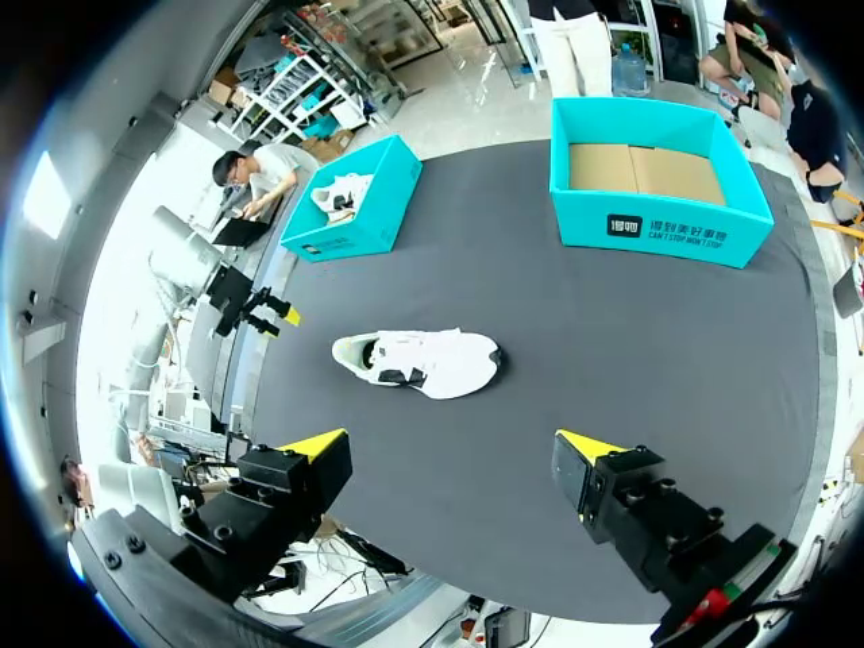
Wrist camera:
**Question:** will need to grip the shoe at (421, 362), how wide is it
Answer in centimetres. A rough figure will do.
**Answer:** Around 10cm.

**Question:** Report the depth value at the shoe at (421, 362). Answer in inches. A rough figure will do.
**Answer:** Around 18in.

